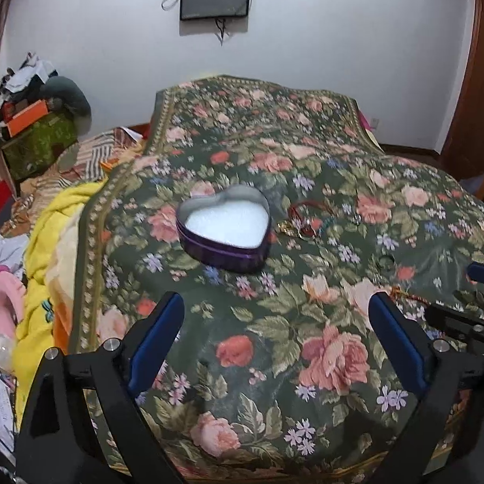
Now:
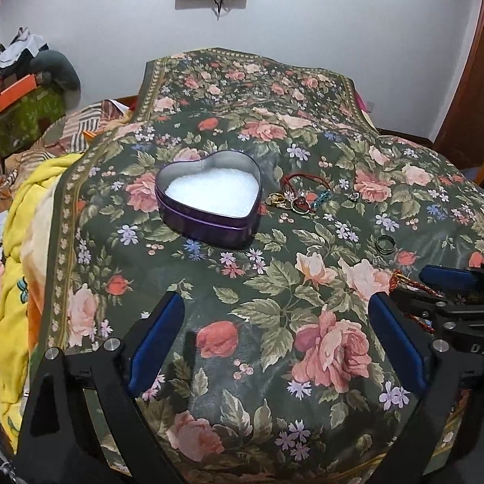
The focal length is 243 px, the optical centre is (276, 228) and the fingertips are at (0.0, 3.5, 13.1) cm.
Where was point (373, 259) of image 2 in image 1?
[373, 277]
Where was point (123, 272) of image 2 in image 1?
[150, 296]
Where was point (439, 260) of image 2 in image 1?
[437, 273]
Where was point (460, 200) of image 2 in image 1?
[457, 215]
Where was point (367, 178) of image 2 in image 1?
[368, 201]
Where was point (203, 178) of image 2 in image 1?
[218, 211]
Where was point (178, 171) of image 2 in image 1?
[195, 205]
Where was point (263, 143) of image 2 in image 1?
[271, 175]
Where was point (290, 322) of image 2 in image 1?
[298, 336]
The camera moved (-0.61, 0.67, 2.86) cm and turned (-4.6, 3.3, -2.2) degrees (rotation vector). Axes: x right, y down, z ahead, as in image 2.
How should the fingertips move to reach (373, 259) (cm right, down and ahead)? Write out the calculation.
Match in image 1: (373, 277)
Lens distortion: too large to triangulate
Depth ≈ 22.1 cm
Right of the camera ≈ 9.5 cm
Down from the camera ≈ 3.0 cm
Offset = (right, down, depth) − fingertips = (9.5, 3.0, 22.1) − (0.0, 3.5, 13.1) = (9.5, -0.5, 9.0) cm
Between the fingers? no
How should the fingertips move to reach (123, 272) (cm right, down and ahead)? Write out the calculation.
Match in image 1: (150, 296)
Lens distortion: too large to triangulate
Depth ≈ 16.0 cm
Right of the camera ≈ -11.9 cm
Down from the camera ≈ 3.5 cm
Offset = (right, down, depth) − fingertips = (-11.9, 3.5, 16.0) − (0.0, 3.5, 13.1) = (-11.9, 0.0, 2.9) cm
Between the fingers? no
